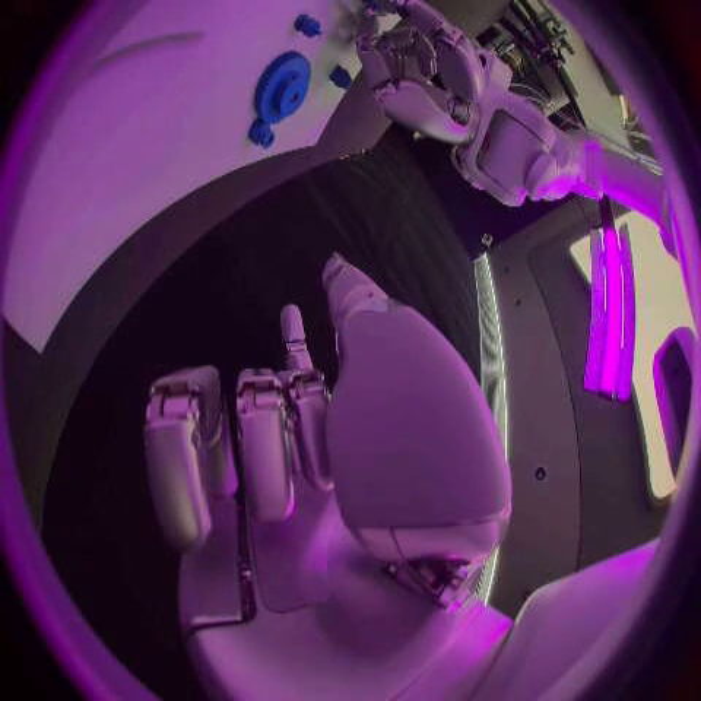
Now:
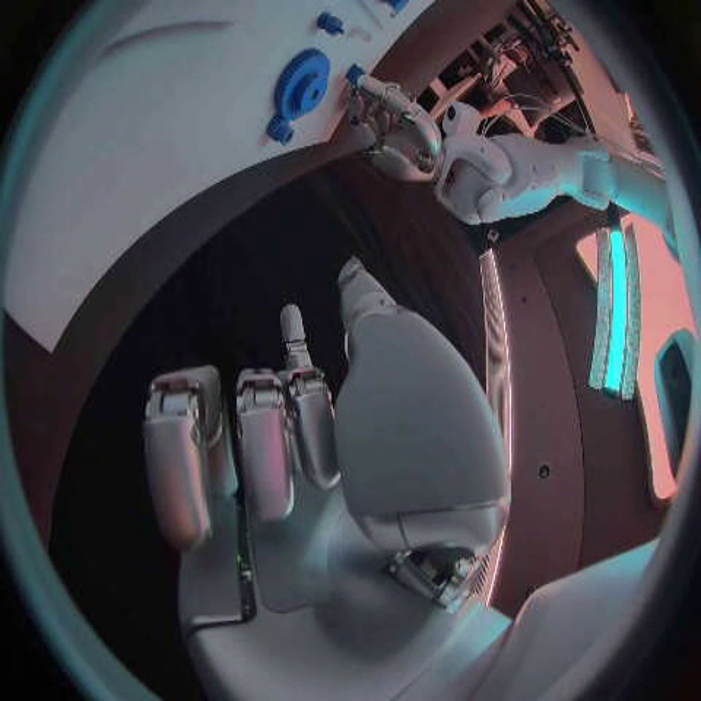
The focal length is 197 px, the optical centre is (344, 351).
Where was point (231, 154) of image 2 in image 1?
[216, 157]
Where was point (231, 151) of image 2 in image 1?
[216, 154]
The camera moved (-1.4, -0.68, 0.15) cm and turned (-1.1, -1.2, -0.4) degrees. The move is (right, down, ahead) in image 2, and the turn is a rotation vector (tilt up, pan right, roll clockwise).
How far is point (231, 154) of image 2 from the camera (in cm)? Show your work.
Match in image 1: (216, 157)
Lens distortion: too large to triangulate
Estimated depth ≈ 11.7 cm
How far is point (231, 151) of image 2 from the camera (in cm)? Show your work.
Match in image 1: (216, 154)
Lens distortion: too large to triangulate
Estimated depth ≈ 11.5 cm
